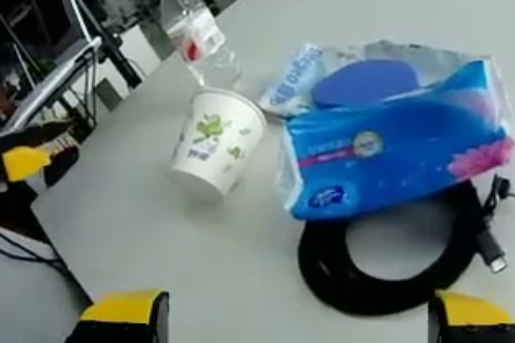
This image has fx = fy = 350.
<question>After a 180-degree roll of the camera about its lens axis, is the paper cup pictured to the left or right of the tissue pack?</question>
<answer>right</answer>
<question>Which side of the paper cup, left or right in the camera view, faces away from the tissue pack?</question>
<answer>left</answer>
